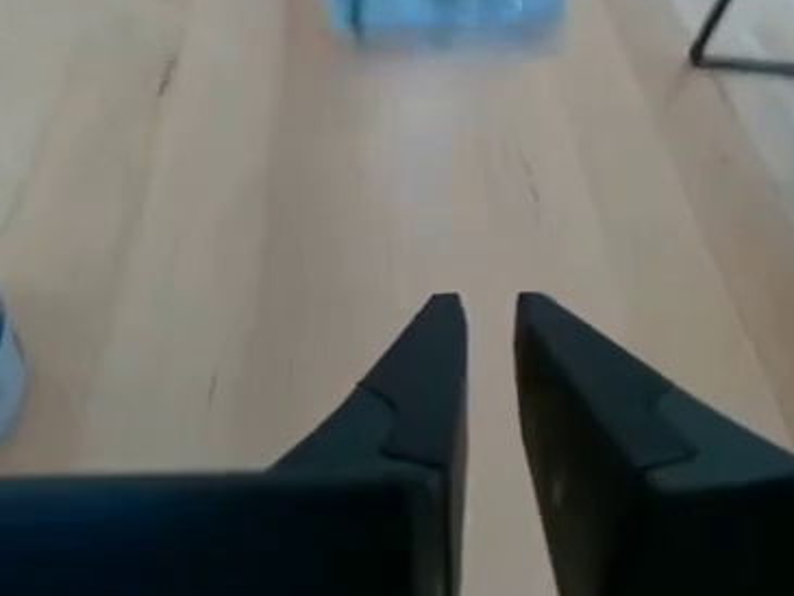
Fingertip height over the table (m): 0.12
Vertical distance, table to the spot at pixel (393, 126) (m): 0.00
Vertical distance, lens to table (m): 0.21
